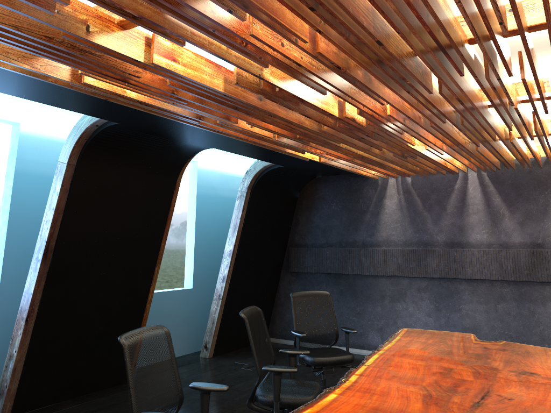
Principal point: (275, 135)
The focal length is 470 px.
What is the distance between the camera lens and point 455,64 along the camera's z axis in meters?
2.98

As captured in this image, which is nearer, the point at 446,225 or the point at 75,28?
the point at 75,28

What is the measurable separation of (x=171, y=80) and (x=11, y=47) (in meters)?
1.01

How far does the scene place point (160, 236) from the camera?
20.9ft

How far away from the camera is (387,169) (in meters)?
7.08

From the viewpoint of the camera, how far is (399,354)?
14.3 ft

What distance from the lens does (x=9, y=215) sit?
5718 millimetres

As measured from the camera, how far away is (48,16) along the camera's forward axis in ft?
8.08

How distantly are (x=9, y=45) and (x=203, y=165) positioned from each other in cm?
619

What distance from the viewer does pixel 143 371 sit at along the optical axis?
10.1ft

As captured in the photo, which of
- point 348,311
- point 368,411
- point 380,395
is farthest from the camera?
point 348,311

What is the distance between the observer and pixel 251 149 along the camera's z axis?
20.7ft

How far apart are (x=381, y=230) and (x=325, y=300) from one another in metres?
2.51

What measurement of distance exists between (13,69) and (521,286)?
7.02m

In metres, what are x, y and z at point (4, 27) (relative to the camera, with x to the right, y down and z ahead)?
(-1.42, -0.57, 2.48)

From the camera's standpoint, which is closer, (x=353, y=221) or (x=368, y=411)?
(x=368, y=411)

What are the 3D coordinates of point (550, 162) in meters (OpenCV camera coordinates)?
(3.80, 0.37, 6.51)

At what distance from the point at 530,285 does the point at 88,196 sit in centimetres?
617

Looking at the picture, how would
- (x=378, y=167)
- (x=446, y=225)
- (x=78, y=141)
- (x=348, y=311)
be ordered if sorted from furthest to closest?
(x=348, y=311) → (x=446, y=225) → (x=378, y=167) → (x=78, y=141)

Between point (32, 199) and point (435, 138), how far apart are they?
502 centimetres

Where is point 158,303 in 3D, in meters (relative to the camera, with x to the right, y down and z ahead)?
(-1.86, 2.67, 7.50)

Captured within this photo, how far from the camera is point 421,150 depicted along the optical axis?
5.88 m

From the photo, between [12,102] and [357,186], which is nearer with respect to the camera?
[12,102]
